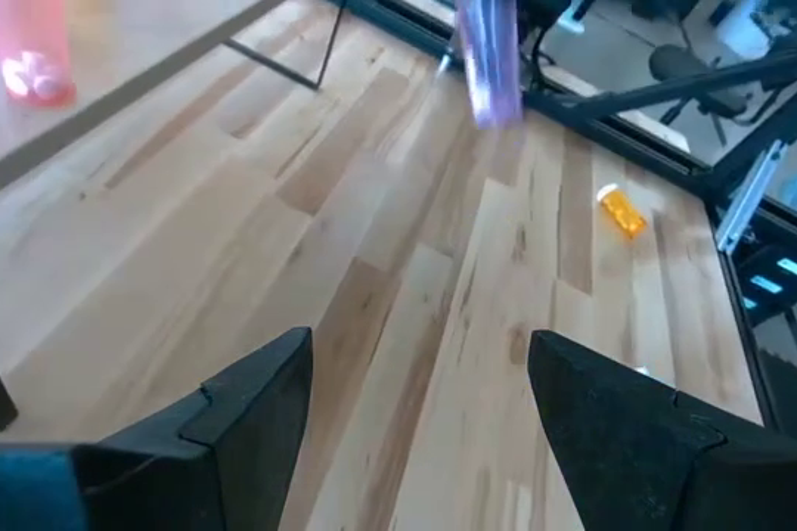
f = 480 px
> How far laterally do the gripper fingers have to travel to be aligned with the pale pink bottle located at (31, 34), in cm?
Left: 13.4 centimeters
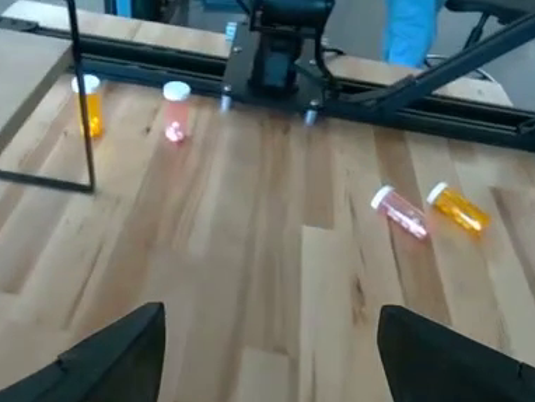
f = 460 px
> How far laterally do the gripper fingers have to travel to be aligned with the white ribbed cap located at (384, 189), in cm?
Right: 13.3 centimeters
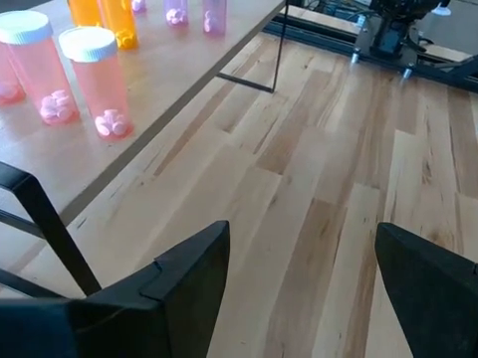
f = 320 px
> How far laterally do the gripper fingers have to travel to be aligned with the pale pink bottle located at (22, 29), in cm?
Left: 14.3 centimeters
